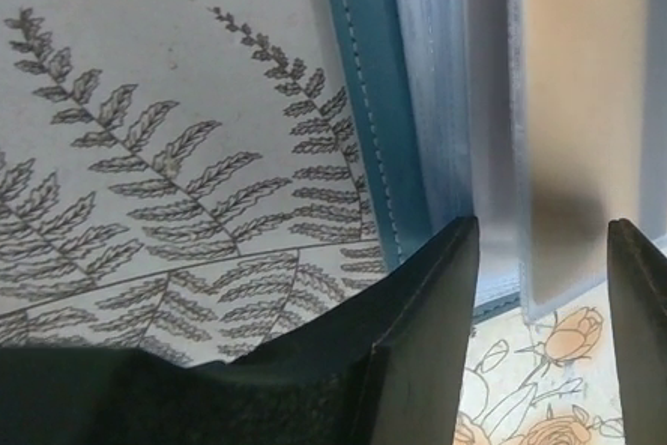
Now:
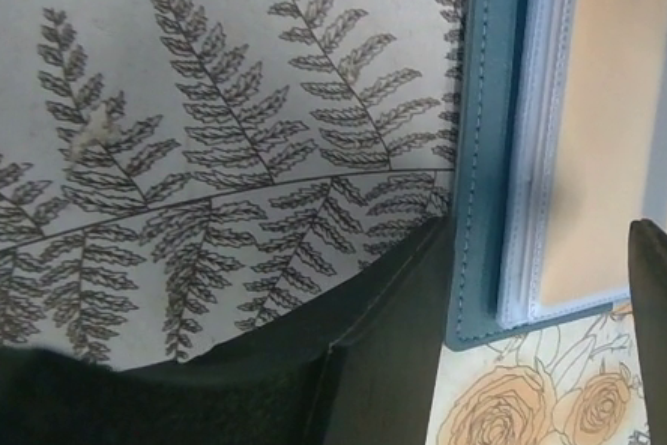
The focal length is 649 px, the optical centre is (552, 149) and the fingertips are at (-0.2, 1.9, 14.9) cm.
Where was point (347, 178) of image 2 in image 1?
[187, 270]
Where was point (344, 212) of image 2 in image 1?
[191, 303]
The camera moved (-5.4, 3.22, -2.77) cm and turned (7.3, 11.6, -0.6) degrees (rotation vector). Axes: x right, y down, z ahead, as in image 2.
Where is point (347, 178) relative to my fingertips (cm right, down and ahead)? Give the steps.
Same point in image 1: (187, 270)
Lens distortion: small
Without the rotation = (187, 270) rotated by (-7.3, -11.6, 0.6) degrees = (-32, 380)
Parallax in x = -32 - 347 = -379 px
Pixels from centre = -32 - 552 = -584 px
Depth = (focal length * move right - pixels from centre * move ahead) / parallax = (649 * (-5.4) - (-584) * (-2.77)) / (-379) = (-3504.6 - 1617.68) / (-379) = -5122.28 / (-379) = 13.5 cm
Right of the camera = (x - centre x) * depth / focal length = (347 - 552) * 13.5 / 649 = -4.3 cm
Down from the camera = (y - centre y) * depth / focal length = (178 - 149) * 13.5 / 649 = 0.6 cm
Offset = (right, down, depth) - fingertips = (-4.3, 0.6, 13.5) - (-0.2, 1.9, 14.9) = (-4.1, -1.3, -1.4) cm
Between the fingers? no
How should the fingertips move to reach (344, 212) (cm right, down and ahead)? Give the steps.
Same point in image 1: (191, 303)
Lens distortion: small
Without the rotation = (191, 303) rotated by (-7.3, -11.6, 0.6) degrees = (-31, 421)
Parallax in x = -31 - 344 = -375 px
Pixels from centre = -31 - 552 = -583 px
Depth = (focal length * move right - pixels from centre * move ahead) / parallax = (649 * (-5.4) - (-583) * (-2.77)) / (-375) = (-3504.6 - 1614.91) / (-375) = -5119.51 / (-375) = 13.7 cm
Right of the camera = (x - centre x) * depth / focal length = (344 - 552) * 13.7 / 649 = -4.4 cm
Down from the camera = (y - centre y) * depth / focal length = (212 - 149) * 13.7 / 649 = 1.3 cm
Offset = (right, down, depth) - fingertips = (-4.4, 1.3, 13.7) - (-0.2, 1.9, 14.9) = (-4.2, -0.6, -1.2) cm
Between the fingers? maybe
